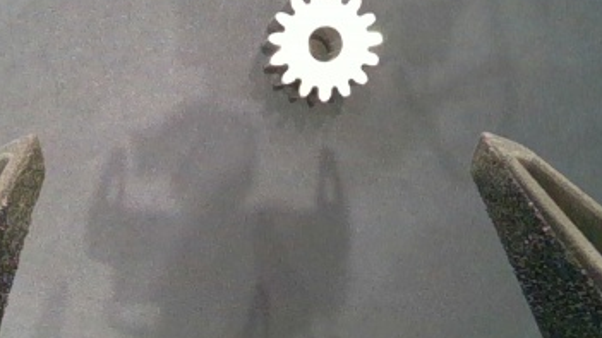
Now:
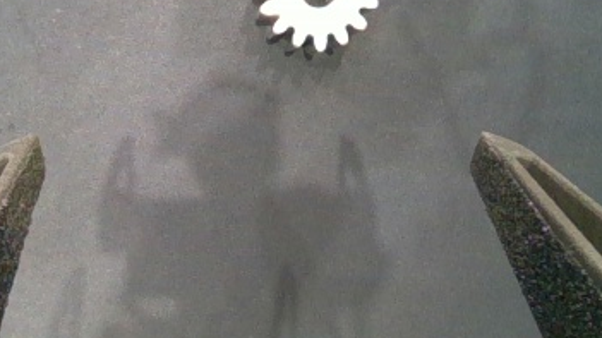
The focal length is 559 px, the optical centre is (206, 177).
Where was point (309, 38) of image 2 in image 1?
[314, 89]
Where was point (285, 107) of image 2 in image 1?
[287, 149]
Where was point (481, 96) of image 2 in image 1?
[466, 147]
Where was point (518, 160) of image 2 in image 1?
on the gripper
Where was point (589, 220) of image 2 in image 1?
on the gripper
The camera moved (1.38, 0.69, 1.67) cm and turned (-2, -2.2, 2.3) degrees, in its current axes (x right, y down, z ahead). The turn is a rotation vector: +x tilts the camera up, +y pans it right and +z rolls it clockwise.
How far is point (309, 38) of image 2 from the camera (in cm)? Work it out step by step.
Same point in image 1: (314, 89)
Lens distortion: small
Without the rotation = (314, 89) rotated by (2, 2.2, -2.3) degrees = (333, 63)
Parallax in y = 63 - 38 = 25 px
Pixels from centre = 63 - 177 = -114 px
Depth = (focal length * move down - pixels from centre * move ahead) / parallax = (559 * 0.69 - (-114) * 1.67) / 25 = (385.71 - (-190.38)) / 25 = 576.09 / 25 = 23.0 cm
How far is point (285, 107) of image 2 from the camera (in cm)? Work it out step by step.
Same point in image 1: (287, 149)
Lens distortion: small
Without the rotation = (287, 149) rotated by (2, 2.2, -2.3) degrees = (308, 125)
Parallax in x = 308 - 285 = 23 px
Pixels from centre = 308 - 206 = 102 px
Depth = (focal length * move right - pixels from centre * move ahead) / parallax = (559 * 1.38 - 102 * 1.67) / 23 = (771.42 - 170.34) / 23 = 601.08 / 23 = 26.1 cm
